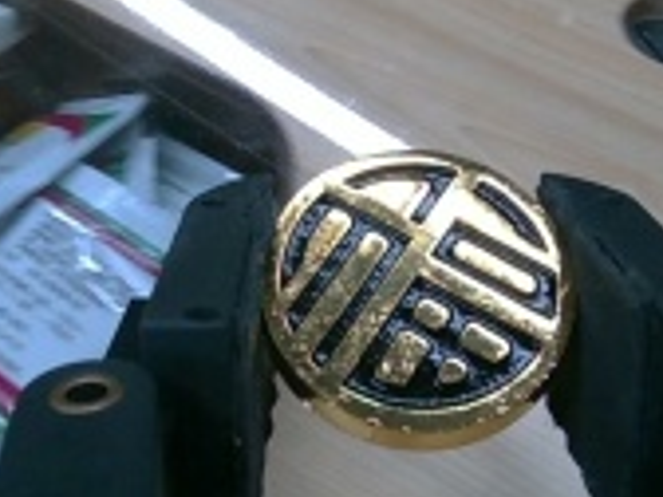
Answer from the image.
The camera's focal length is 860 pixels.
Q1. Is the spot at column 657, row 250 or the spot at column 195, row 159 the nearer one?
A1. spot at column 657, row 250

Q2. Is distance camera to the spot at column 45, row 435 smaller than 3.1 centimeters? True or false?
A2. false

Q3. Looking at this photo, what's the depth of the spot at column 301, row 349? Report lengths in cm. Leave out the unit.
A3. 8.6

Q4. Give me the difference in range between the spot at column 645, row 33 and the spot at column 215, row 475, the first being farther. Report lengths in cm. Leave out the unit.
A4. 28.2

